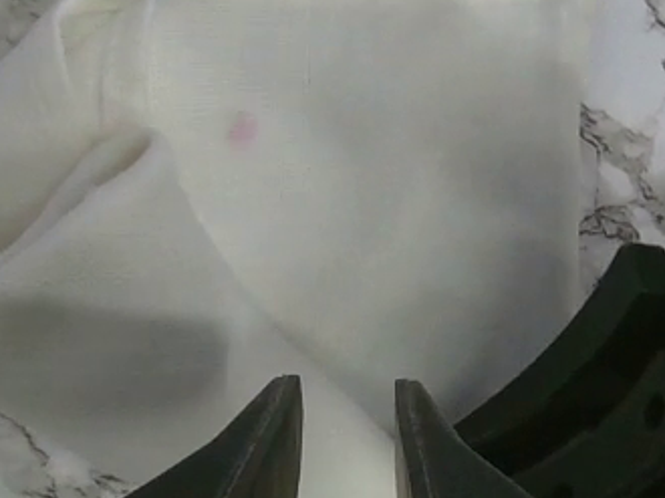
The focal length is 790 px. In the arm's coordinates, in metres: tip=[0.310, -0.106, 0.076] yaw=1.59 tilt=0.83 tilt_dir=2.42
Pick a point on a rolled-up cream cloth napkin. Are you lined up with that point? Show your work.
Rolled-up cream cloth napkin: at (228, 178)
Where the gripper would land if lowered straight down: (231, 328)
Offset right in the picture ≈ 0.007 m
Offset up in the picture ≈ 0.034 m
Picture right, in the arm's axes = (cos(yaw), sin(yaw)) = (cos(1.59), sin(1.59)) = (-0.019, 1.000)
Picture up, in the arm's axes = (-sin(yaw), cos(yaw)) = (-1.000, -0.019)
Move = offset right × picture right + offset up × picture up = 0.007 × (-0.019, 1.000) + 0.034 × (-1.000, -0.019) = (-0.034, 0.006) m
Target = tip + move = (0.310, -0.106) + (-0.034, 0.006) = (0.276, -0.100) m
Length of the move = √((-0.034)² + 0.006²) = 0.035 m
Lined up (within 0.02 m)? 0.035 ≥ 0.02, so no
